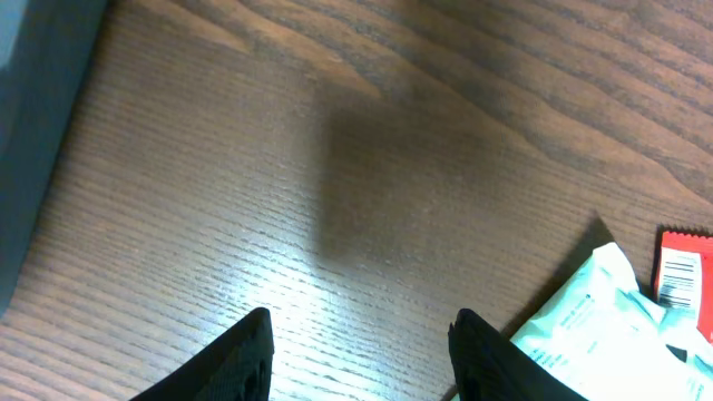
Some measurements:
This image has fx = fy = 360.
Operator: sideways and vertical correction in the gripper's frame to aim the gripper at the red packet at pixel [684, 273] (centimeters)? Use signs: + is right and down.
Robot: (14.3, 2.5)
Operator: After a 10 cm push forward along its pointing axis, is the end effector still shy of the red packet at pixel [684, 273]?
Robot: Nope.
